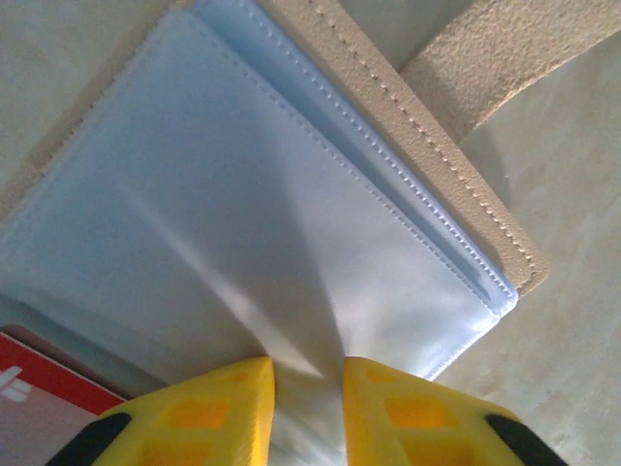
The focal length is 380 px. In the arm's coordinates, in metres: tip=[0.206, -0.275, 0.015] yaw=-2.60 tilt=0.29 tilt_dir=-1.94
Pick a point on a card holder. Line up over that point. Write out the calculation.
Card holder: pixel (340, 194)
Spot straight below the gripper: (307, 375)
Offset right in the image ≈ 0.006 m
Offset up in the image ≈ 0.045 m
Image right, in the arm's axes = (cos(yaw), sin(yaw)) = (cos(-2.60), sin(-2.60)) = (-0.857, -0.516)
Image up, in the arm's axes = (-sin(yaw), cos(yaw)) = (0.516, -0.857)
Move = offset right · image right + offset up · image up = 0.006 · (-0.857, -0.516) + 0.045 · (0.516, -0.857) = (0.018, -0.042) m
Goal = tip + move = (0.206, -0.275) + (0.018, -0.042) = (0.224, -0.317) m
Length of the move = √(0.018² + (-0.042)²) = 0.046 m
Already lined up (within 0.02 m)? 0.046 ≥ 0.02, so no
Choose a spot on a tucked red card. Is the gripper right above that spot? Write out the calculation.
Tucked red card: pixel (39, 383)
Spot straight below the gripper: (307, 375)
Offset right in the image ≈ -0.058 m
Offset up in the image ≈ 0.008 m, ignoring height (the point only appears below the landing spot because of the viewpoint)
Image right, in the arm's axes = (cos(yaw), sin(yaw)) = (cos(-2.60), sin(-2.60)) = (-0.857, -0.516)
Image up, in the arm's axes = (-sin(yaw), cos(yaw)) = (0.516, -0.857)
Move = offset right · image right + offset up · image up = -0.058 · (-0.857, -0.516) + 0.008 · (0.516, -0.857) = (0.054, 0.023) m
Goal = tip + move = (0.206, -0.275) + (0.054, 0.023) = (0.260, -0.252) m
Length of the move = √(0.054² + 0.023²) = 0.059 m
Lined up (within 0.02 m)? 0.059 ≥ 0.02, so no
